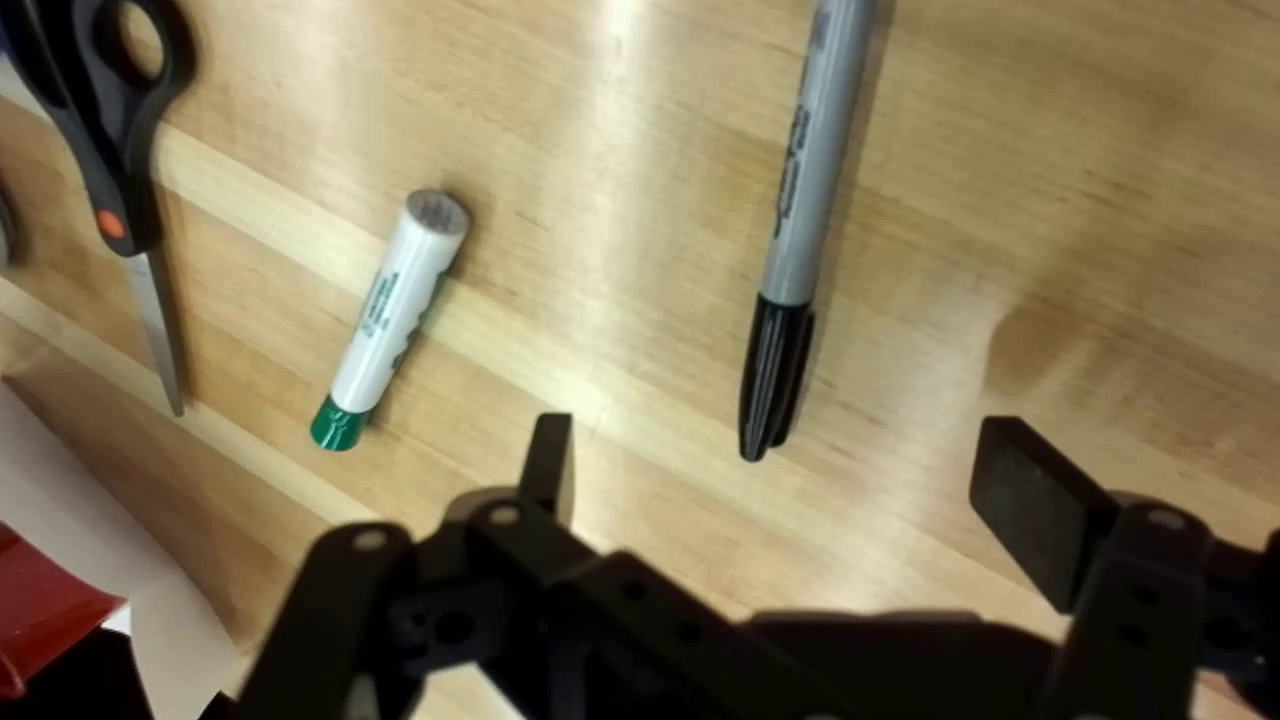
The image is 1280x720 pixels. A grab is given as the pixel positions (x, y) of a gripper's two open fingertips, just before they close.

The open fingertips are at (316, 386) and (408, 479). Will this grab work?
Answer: No

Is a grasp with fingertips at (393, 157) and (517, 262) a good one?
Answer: No

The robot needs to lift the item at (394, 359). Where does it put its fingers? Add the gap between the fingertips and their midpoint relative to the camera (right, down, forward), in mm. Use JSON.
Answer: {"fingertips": [[349, 295], [436, 371]], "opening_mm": 38, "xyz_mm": [-82, -9, 243]}

